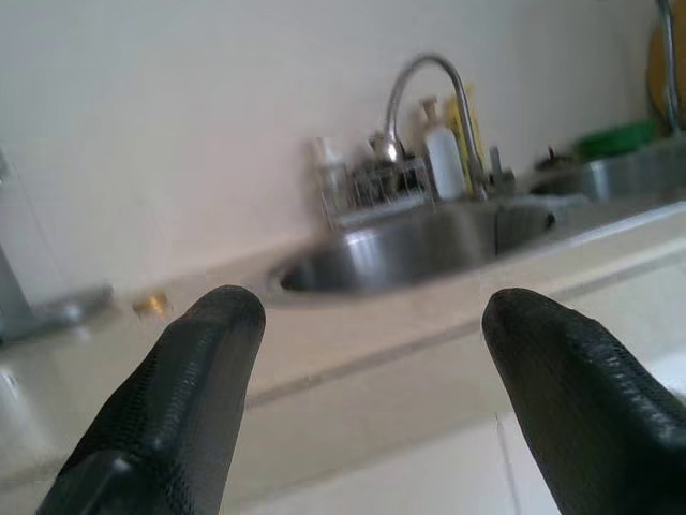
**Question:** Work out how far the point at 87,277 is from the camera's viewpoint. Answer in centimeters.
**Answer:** 81.5 cm.

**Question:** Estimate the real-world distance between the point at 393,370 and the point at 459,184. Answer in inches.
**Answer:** 23.3 in.

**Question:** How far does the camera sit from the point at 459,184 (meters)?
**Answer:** 0.821 m.

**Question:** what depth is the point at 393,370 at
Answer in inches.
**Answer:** 11.8 in.

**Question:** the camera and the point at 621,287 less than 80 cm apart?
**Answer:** Yes.

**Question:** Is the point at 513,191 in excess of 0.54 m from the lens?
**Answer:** Yes.

